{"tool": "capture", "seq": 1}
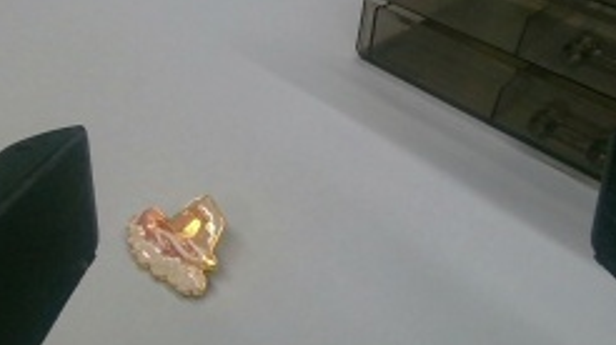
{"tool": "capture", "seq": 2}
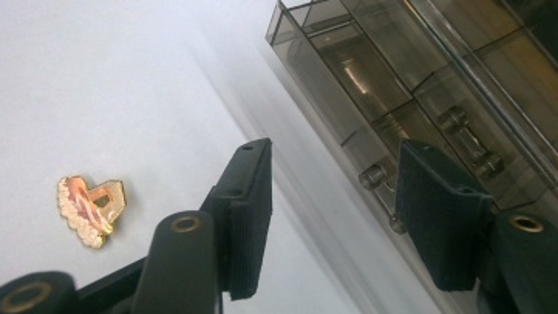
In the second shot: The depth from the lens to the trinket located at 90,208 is 6.3 in.
